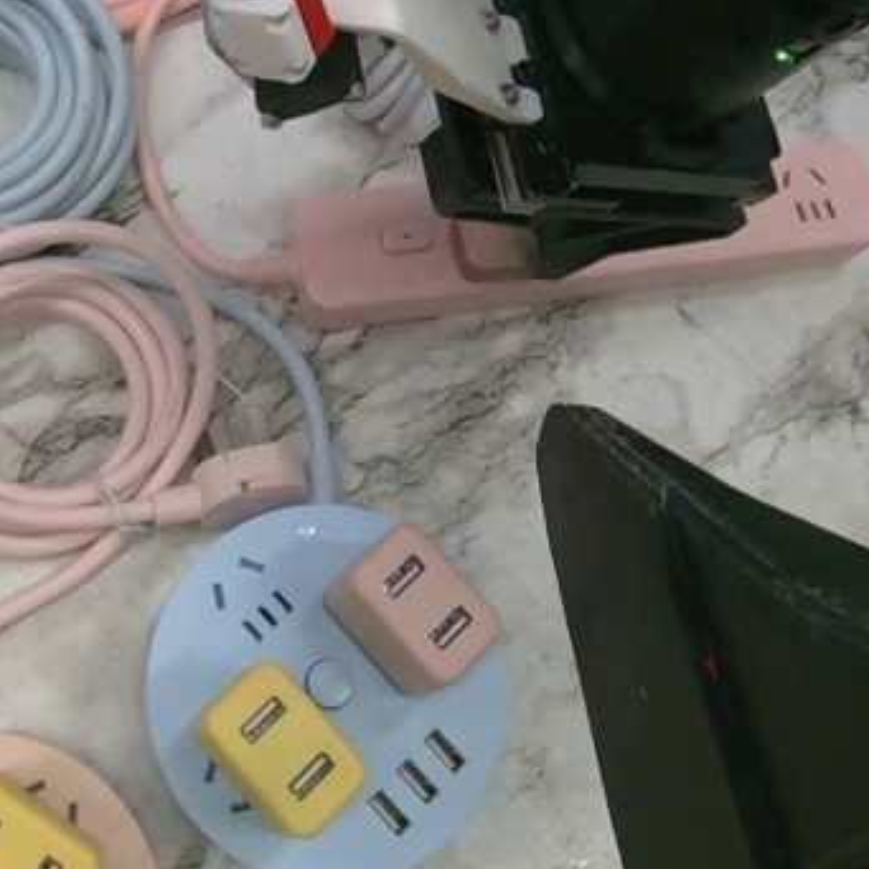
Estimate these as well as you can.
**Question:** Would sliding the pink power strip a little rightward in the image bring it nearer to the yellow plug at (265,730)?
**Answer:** No.

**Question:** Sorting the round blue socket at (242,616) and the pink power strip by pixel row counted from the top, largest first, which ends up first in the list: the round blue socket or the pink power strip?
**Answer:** The round blue socket.

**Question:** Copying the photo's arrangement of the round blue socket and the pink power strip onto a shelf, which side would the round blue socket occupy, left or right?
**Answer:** Left.

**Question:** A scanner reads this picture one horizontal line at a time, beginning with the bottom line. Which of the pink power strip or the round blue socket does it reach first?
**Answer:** The round blue socket.

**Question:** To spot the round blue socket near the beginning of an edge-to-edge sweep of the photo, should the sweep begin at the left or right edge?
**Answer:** Left.

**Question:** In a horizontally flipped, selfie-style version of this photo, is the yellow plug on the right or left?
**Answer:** Right.

